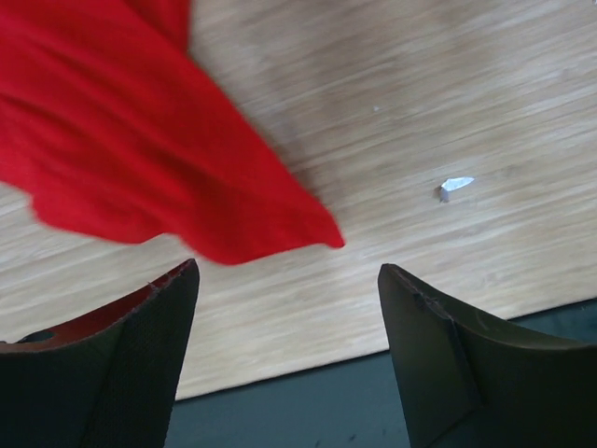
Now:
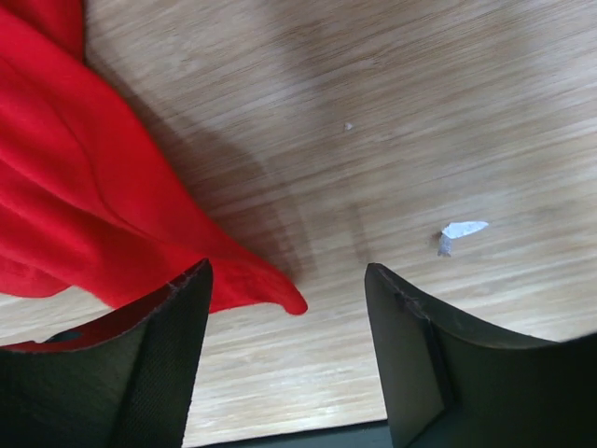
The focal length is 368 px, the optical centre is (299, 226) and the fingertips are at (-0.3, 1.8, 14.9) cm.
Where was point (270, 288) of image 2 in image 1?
[317, 233]
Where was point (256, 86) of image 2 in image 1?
[311, 80]
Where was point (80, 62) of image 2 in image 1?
[189, 60]
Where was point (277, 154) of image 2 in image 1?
[325, 128]
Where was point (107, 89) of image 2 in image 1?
[204, 78]
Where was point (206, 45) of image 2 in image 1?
[277, 51]
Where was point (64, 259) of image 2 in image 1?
[170, 204]
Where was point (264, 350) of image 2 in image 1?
[306, 289]
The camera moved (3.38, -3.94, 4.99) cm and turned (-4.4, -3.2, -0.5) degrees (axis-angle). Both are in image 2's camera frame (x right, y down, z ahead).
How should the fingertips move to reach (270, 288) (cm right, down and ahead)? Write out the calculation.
In image 1: (317, 233)
Lens distortion: small
Corrected for the turn = (317, 233) rotated by (4.4, 3.2, 0.5) degrees = (338, 205)
Shift in y = 205 - 288 = -83 px
Pixels from centre = 205 - 226 = -21 px
Depth = (focal length · move down - pixels from centre · move ahead) / shift = (368 · (-3.94) - (-21) · 4.99) / (-83) = (-1449.92 - (-104.79)) / (-83) = -1345.13 / (-83) = 16.2 cm
Right of the camera = (x - centre x) · depth / focal length = (270 - 299) · 16.2 / 368 = -1.3 cm
Down from the camera = (y - centre y) · depth / focal length = (288 - 226) · 16.2 / 368 = 2.7 cm
From the fingertips = (right, down, depth) - fingertips = (-1.3, 2.7, 16.2) - (-0.3, 1.8, 14.9) = (-1.0, 0.9, 1.3) cm
Between the fingers? maybe
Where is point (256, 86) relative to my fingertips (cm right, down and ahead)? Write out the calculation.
In image 1: (311, 80)
Lens distortion: small
Corrected for the turn = (311, 80) rotated by (4.4, 3.2, 0.5) degrees = (334, 46)
Shift in x = 334 - 256 = 78 px
Pixels from centre = 334 - 299 = 35 px
Depth = (focal length · move right - pixels from centre · move ahead) / shift = (368 · 3.38 - 35 · 4.99) / 78 = (1243.84 - 174.65) / 78 = 1069.19 / 78 = 13.7 cm
Right of the camera = (x - centre x) · depth / focal length = (256 - 299) · 13.7 / 368 = -1.6 cm
Down from the camera = (y - centre y) · depth / focal length = (86 - 226) · 13.7 / 368 = -5.2 cm
From the fingertips = (right, down, depth) - fingertips = (-1.6, -5.2, 13.7) - (-0.3, 1.8, 14.9) = (-1.3, -7.0, -1.2) cm
Between the fingers? no
